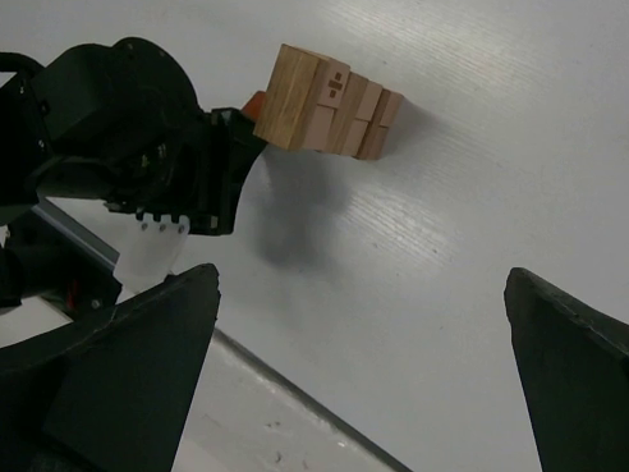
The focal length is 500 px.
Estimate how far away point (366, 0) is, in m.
0.437
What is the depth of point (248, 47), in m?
0.489
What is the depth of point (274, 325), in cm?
50.9
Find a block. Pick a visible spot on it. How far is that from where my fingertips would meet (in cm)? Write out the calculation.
Where the fingertips would meet: pixel (360, 276), depth ≈ 14.9 cm
Block: pixel (318, 129), depth ≈ 33.4 cm
Forward = object depth − fingertip depth = 33.4 − 14.9 = 18.5 cm
Right of the fingertips ≈ -3.4 cm
Down from the fingertips ≈ -7.4 cm
Straight-line distance = √(forward² + right² + down²) = √(18.5² + (-3.4)² + (-7.4)²) = 20.2 cm
